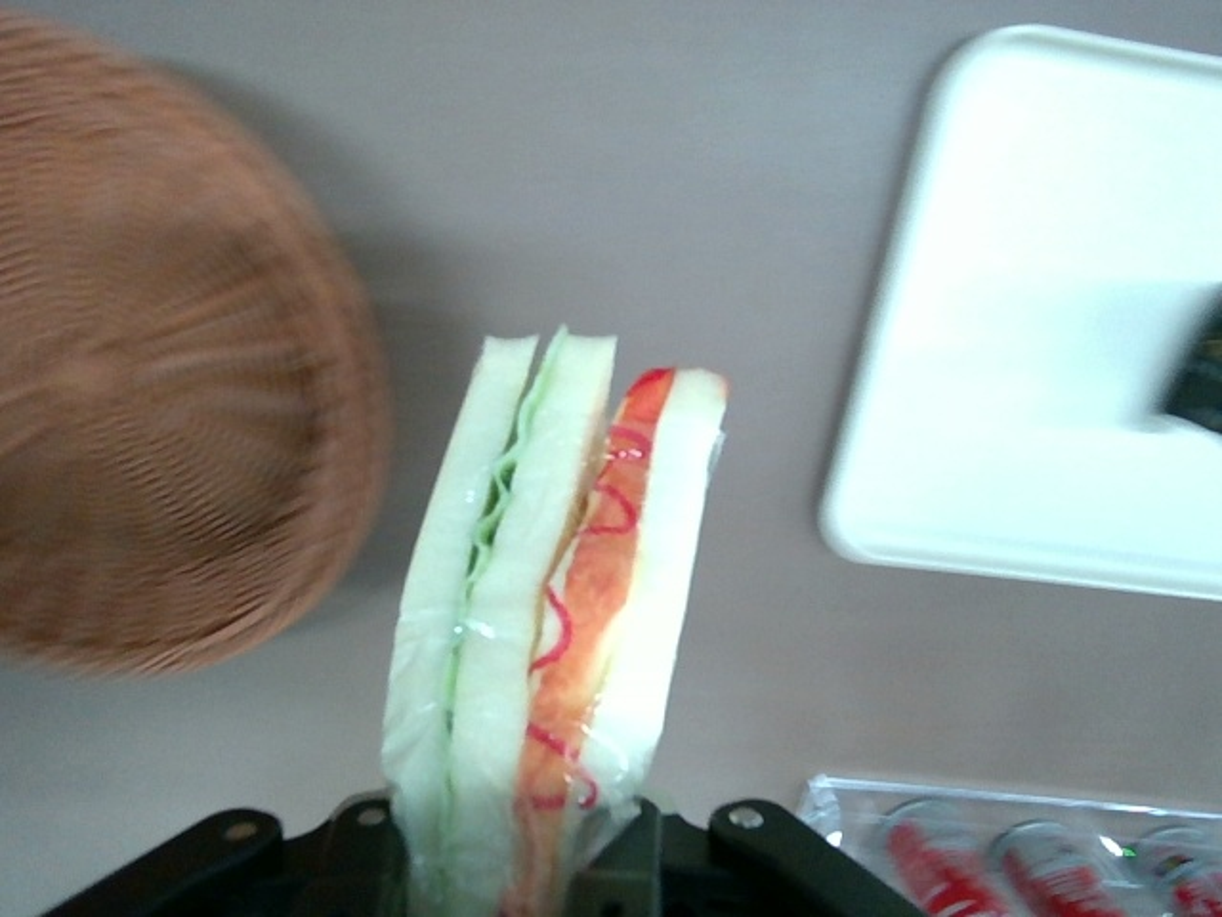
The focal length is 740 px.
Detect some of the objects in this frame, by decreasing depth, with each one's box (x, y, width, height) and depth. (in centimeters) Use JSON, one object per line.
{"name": "red soda can", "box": [989, 821, 136, 96], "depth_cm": 48.8}
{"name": "red soda can", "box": [882, 799, 130, 118], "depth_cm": 46.7}
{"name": "brown wicker basket", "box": [0, 13, 390, 659], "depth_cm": 36.7}
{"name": "white plastic tray", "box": [823, 27, 399, 571], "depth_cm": 36.3}

